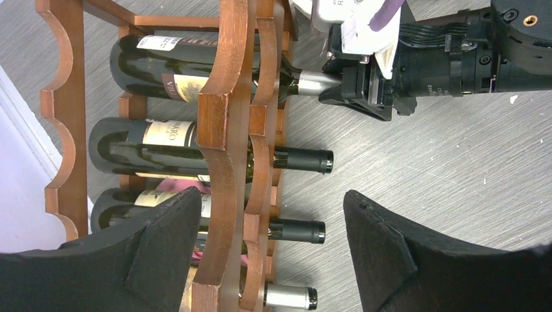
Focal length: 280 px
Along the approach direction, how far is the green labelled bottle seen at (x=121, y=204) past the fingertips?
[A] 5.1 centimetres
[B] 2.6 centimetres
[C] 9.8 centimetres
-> [C] 9.8 centimetres
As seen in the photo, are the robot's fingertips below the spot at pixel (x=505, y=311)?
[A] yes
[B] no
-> [B] no
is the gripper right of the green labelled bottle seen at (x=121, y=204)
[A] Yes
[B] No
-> [A] Yes
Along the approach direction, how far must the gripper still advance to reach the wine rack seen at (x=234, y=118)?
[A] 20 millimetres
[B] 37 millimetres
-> [A] 20 millimetres
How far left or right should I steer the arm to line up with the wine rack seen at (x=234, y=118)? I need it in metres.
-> Left: 0.017 metres
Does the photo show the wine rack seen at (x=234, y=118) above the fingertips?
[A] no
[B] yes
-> [B] yes
